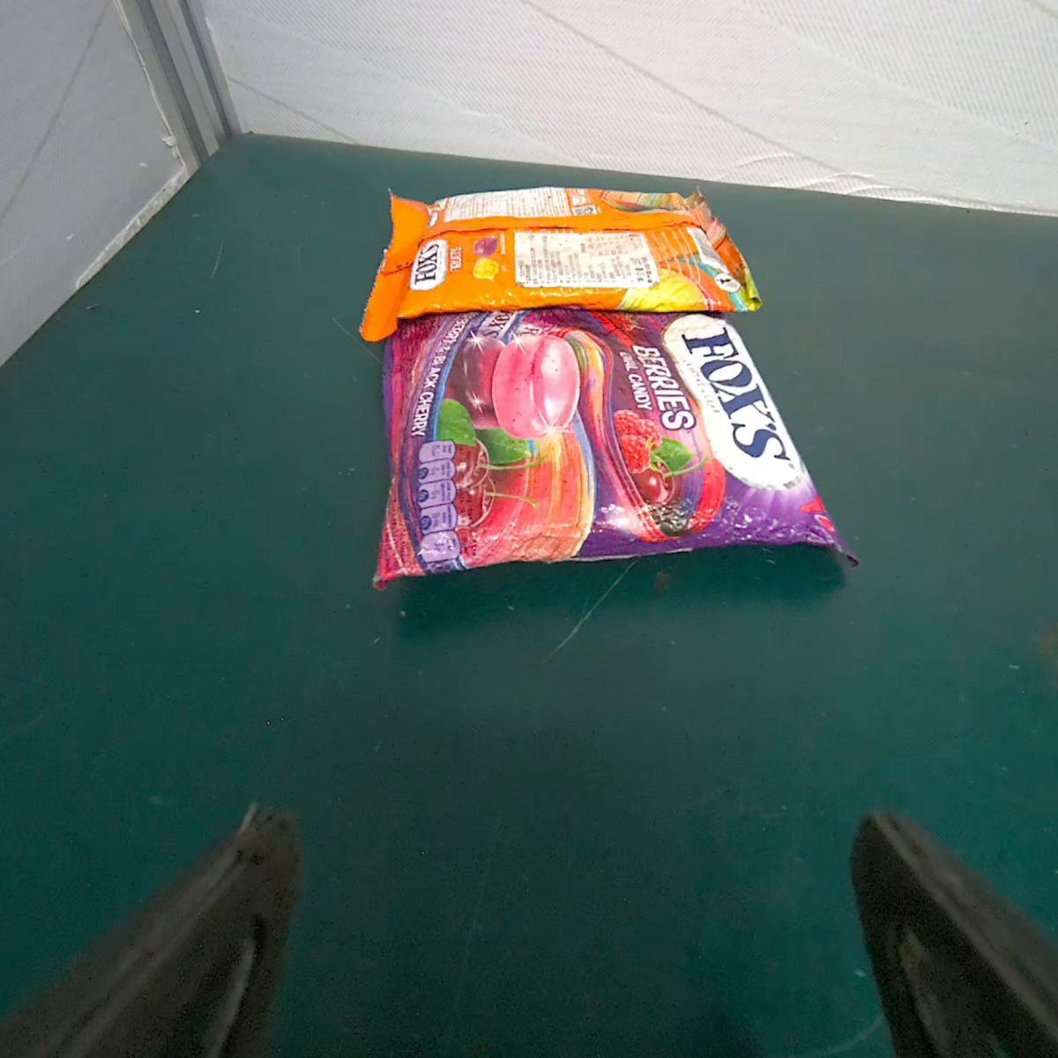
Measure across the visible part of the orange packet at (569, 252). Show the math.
Actual size ≈ 16.7 cm
Opposite edges: (380, 268), (731, 240)
Size in the image = √((731 - 380)² + (268 - 240)²) = 352 px
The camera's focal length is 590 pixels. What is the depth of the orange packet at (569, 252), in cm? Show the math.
Distance = focal length × actual size / size in the image = 590 × 16.7 / 352 = 28.0 cm
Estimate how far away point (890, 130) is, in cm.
34.6
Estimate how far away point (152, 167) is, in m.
0.352
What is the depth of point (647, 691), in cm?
17.5
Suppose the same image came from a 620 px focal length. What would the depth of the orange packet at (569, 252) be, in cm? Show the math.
Distance = focal length × actual size / size in the image = 620 × 16.7 / 352 = 29.4 cm
